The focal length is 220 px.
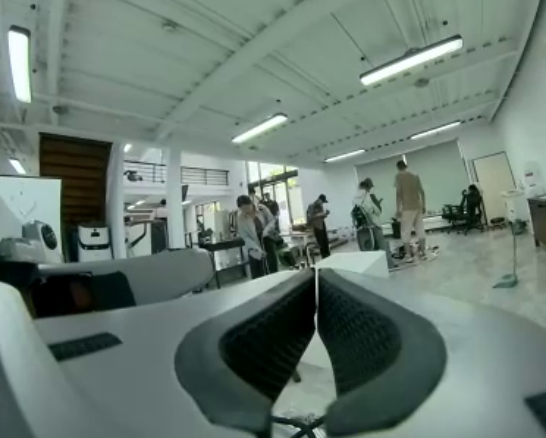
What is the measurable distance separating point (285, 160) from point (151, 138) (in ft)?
9.175

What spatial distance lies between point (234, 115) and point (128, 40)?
2041 millimetres

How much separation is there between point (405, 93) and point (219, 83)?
3.004m

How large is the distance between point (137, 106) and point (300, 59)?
8.129ft

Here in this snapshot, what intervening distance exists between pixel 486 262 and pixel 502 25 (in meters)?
3.243

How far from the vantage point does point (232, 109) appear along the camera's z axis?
3232 mm

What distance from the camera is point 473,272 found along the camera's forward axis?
231.1 centimetres

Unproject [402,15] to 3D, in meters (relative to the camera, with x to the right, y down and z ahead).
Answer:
(1.206, -1.916, 1.305)

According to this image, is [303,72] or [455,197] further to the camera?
[455,197]

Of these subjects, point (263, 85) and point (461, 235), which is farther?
point (461, 235)

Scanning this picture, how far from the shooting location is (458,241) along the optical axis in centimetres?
382.1

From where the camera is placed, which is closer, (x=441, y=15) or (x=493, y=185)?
(x=441, y=15)

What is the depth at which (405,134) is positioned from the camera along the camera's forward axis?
13.378 feet

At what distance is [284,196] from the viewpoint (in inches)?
213.47

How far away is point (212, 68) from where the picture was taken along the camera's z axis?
86.40 inches

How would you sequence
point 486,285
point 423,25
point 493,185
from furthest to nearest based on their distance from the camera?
1. point 493,185
2. point 486,285
3. point 423,25

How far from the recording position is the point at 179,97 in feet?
9.038

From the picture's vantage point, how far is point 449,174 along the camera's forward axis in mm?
4127

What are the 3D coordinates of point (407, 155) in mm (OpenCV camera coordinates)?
(3281, -1453, 4638)

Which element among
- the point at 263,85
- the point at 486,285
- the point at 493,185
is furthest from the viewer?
the point at 493,185

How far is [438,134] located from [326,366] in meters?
4.940

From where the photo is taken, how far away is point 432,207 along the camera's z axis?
470.2 centimetres

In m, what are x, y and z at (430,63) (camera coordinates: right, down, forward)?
(2.127, -2.033, 2.031)
